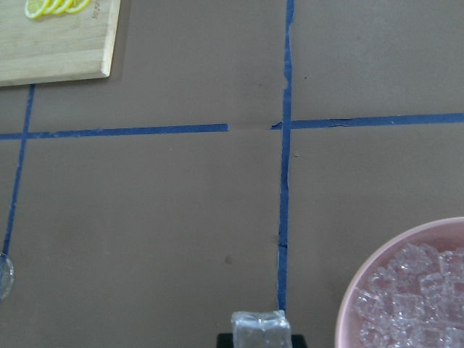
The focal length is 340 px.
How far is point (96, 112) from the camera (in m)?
0.48
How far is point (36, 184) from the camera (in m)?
0.49
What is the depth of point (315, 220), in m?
0.37
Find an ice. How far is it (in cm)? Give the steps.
Position in the image: (257, 330)
Edges: (234, 330), (289, 328)
Span in pixels = sqrt((289 - 234)**2 + (330 - 328)**2) = 55 px
True span ~ 2.4 cm
Depth = focal length * true span / span in pixels = 340 * 2.4 / 55 = 14.8 cm
